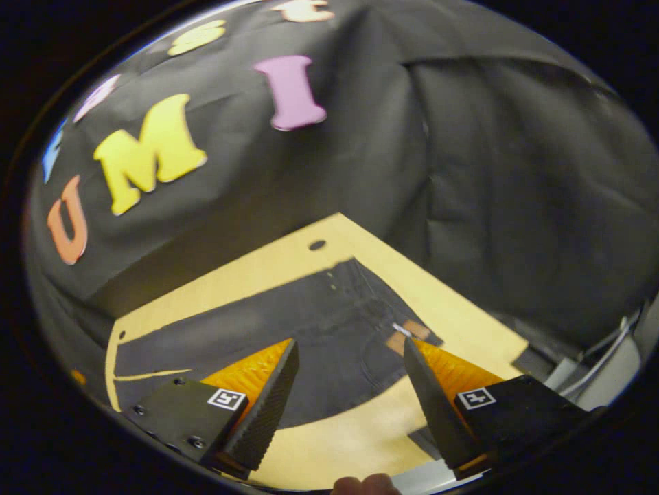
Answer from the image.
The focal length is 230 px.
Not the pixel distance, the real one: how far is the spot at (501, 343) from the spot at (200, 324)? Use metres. about 0.622 metres
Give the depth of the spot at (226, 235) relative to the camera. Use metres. about 0.640 metres
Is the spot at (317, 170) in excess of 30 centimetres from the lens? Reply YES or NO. YES
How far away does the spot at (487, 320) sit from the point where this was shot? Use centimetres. about 28.3 centimetres
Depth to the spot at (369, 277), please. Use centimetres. about 45.9 centimetres
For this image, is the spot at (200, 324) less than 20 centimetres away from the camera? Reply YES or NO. NO
